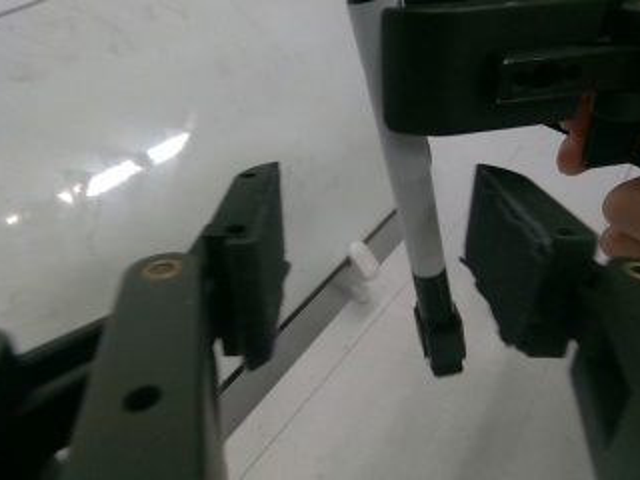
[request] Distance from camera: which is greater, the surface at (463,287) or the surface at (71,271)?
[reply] I'd go with the surface at (463,287).
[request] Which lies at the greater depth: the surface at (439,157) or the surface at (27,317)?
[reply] That's the surface at (439,157).
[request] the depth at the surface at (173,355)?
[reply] That's 6.3 cm.
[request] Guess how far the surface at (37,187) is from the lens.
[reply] Somewhere near 15.4 cm.
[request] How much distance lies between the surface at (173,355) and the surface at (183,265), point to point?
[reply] About 2.4 cm.
